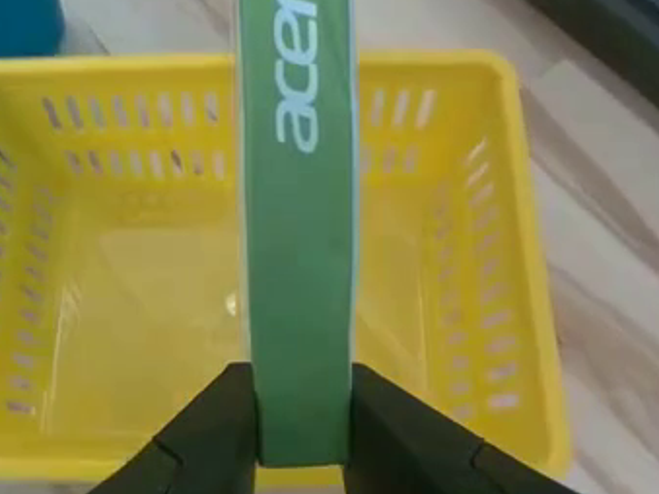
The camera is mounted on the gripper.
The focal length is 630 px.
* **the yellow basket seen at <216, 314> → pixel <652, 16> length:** 19.0 centimetres.
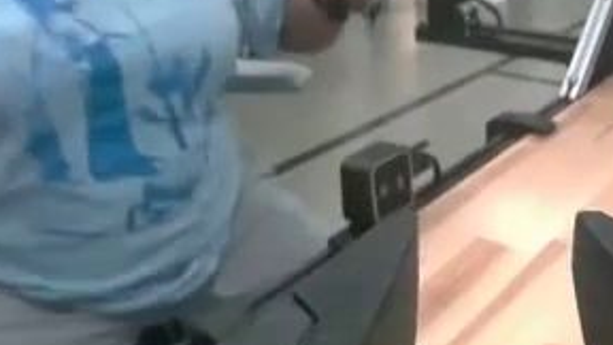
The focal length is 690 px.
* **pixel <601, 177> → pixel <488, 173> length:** 8.9 centimetres.
